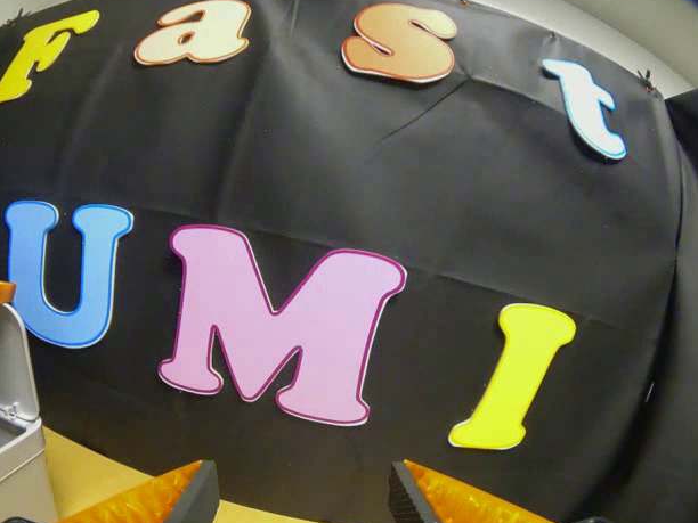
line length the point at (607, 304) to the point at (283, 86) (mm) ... 693
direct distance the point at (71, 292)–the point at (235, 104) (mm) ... 484
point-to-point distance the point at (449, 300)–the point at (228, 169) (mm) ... 405
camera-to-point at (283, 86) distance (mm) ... 530
